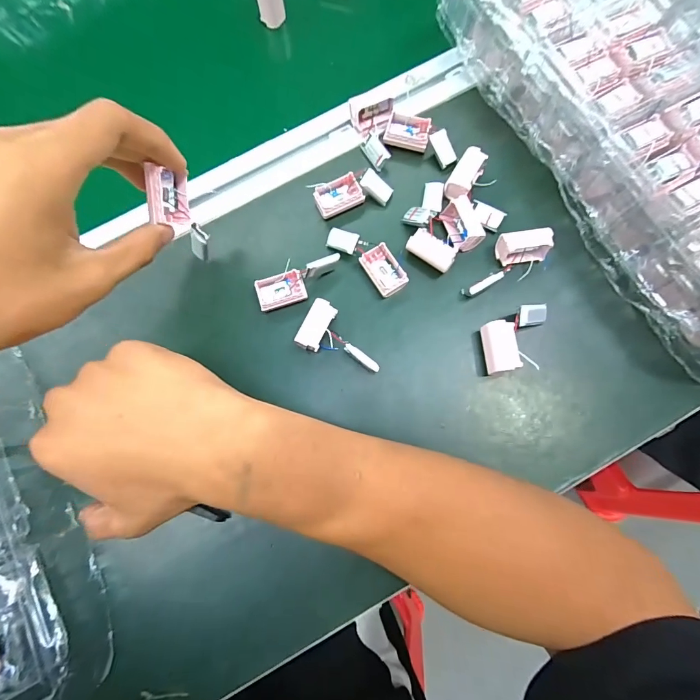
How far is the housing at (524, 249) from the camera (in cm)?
28.0
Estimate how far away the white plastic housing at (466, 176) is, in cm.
29.1
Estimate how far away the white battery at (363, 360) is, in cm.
27.0
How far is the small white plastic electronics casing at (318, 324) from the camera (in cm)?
27.3
